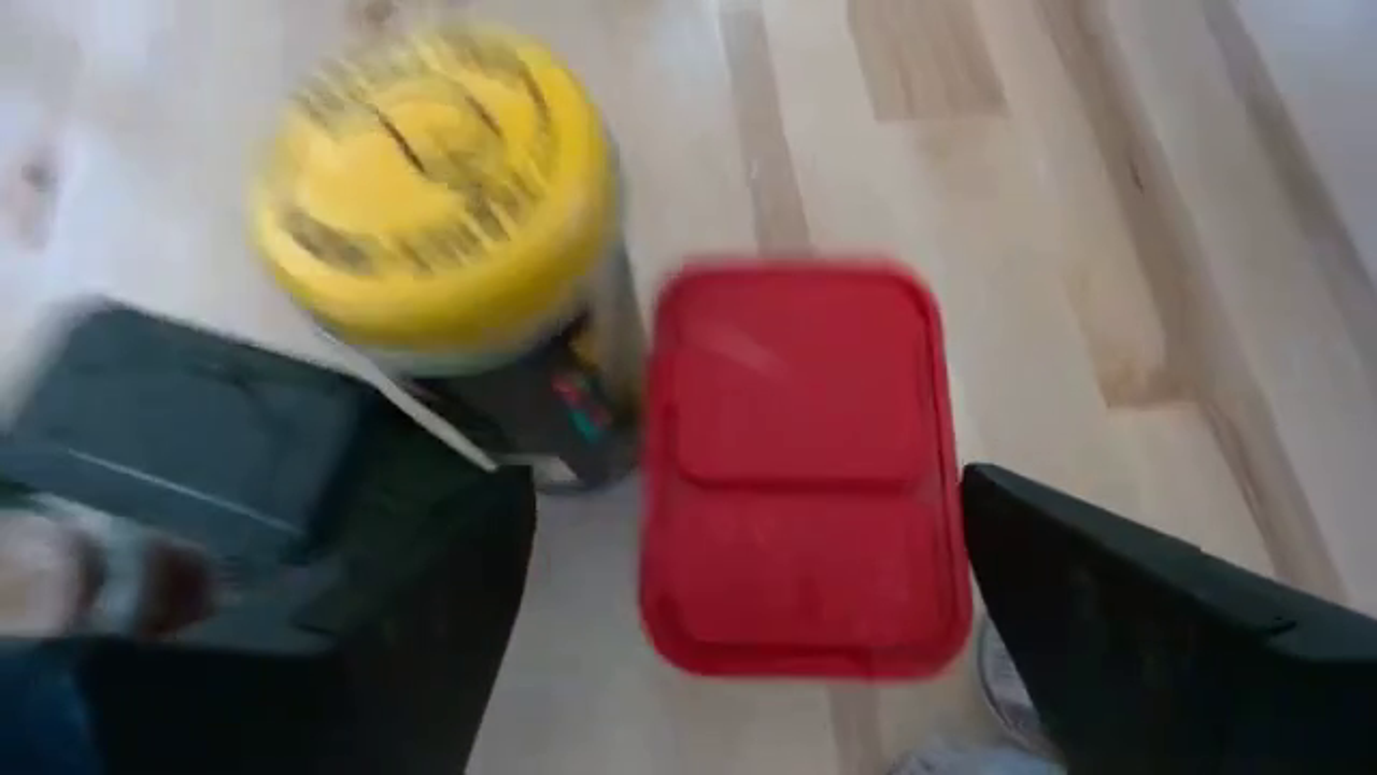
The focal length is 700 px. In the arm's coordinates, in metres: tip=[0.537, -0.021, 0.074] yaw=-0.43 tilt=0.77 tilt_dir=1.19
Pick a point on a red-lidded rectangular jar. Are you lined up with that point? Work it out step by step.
Red-lidded rectangular jar: at (801, 466)
Where the gripper would land, going straight down: (753, 501)
Offset right in the picture ~ 0.006 m
Offset up in the picture ~ 0.003 m
Picture right, in the arm's axes = (cos(yaw), sin(yaw)) = (cos(-0.43), sin(-0.43)) = (0.909, -0.417)
Picture up, in the arm's axes = (-sin(yaw), cos(yaw)) = (0.417, 0.909)
Move = offset right * picture right + offset up * picture up = 0.006 * (0.909, -0.417) + 0.003 * (0.417, 0.909) = (0.007, 0.000) m
Goal = tip + move = (0.537, -0.021) + (0.007, 0.000) = (0.544, -0.021) m
Length of the move = sqrt(0.007**2 + 0.000**2) = 0.007 m
Lined up (within 0.02 m)? 0.007 < 0.02, so yes
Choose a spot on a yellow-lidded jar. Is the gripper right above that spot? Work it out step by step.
Yellow-lidded jar: at (431, 184)
Where the gripper would land, going straight down: (753, 501)
Offset right in the picture ~ -0.040 m
Offset up in the picture ~ 0.030 m
Picture right, in the arm's axes = (cos(yaw), sin(yaw)) = (cos(-0.43), sin(-0.43)) = (0.909, -0.417)
Picture up, in the arm's axes = (-sin(yaw), cos(yaw)) = (0.417, 0.909)
Move = offset right * picture right + offset up * picture up = -0.040 * (0.909, -0.417) + 0.030 * (0.417, 0.909) = (-0.024, 0.044) m
Goal = tip + move = (0.537, -0.021) + (-0.024, 0.044) = (0.513, 0.023) m
Length of the move = sqrt((-0.024)**2 + 0.044**2) = 0.050 m
Lined up (within 0.02 m)? 0.050 >= 0.02, so no
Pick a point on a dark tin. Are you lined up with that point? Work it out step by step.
Dark tin: at (175, 431)
Where the gripper would land, going straight down: (753, 501)
Offset right in the picture ~ -0.087 m
Offset up in the picture ~ 0.007 m
Picture right, in the arm's axes = (cos(yaw), sin(yaw)) = (cos(-0.43), sin(-0.43)) = (0.909, -0.417)
Picture up, in the arm's axes = (-sin(yaw), cos(yaw)) = (0.417, 0.909)
Move = offset right * picture right + offset up * picture up = -0.087 * (0.909, -0.417) + 0.007 * (0.417, 0.909) = (-0.076, 0.043) m
Goal = tip + move = (0.537, -0.021) + (-0.076, 0.043) = (0.461, 0.022) m
Length of the move = sqrt((-0.076)**2 + 0.043**2) = 0.087 m
Lined up (within 0.02 m)? 0.087 >= 0.02, so no
